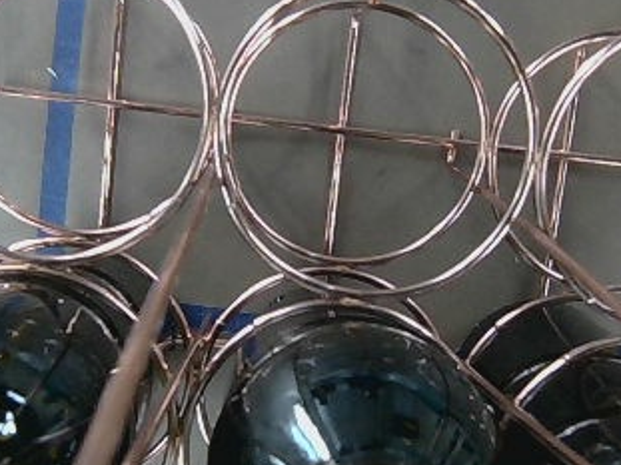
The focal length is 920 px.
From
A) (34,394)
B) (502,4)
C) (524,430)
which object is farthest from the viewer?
(502,4)

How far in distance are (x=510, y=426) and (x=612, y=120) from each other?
0.498ft

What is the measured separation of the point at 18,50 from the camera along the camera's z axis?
1.138ft

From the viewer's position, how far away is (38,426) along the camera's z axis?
19.5 cm

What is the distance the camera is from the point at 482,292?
1.190ft

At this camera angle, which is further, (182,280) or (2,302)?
(182,280)

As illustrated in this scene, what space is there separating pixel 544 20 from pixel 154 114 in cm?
15.1

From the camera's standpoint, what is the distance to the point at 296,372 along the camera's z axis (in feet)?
0.684

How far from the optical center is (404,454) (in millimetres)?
187

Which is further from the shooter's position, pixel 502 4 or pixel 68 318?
pixel 502 4

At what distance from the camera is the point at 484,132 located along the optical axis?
0.992 feet

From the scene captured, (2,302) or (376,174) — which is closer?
(2,302)

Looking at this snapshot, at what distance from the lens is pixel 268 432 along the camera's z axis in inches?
7.89

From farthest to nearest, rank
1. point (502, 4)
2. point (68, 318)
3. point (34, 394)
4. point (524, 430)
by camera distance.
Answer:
point (502, 4)
point (524, 430)
point (68, 318)
point (34, 394)

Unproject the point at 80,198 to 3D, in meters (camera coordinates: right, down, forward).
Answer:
(-0.088, -0.013, 0.355)

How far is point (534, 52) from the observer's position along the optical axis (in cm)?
35.2

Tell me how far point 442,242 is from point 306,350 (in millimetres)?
156

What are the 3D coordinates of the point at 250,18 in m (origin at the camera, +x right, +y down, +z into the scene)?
(-0.022, -0.080, 0.347)

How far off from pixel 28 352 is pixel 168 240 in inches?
6.23

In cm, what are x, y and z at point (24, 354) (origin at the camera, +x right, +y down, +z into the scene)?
(-6.2, 2.6, 19.9)

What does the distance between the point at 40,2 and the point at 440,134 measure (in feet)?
0.516

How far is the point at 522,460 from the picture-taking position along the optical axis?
25.2 cm

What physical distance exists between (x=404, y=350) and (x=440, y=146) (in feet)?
0.516
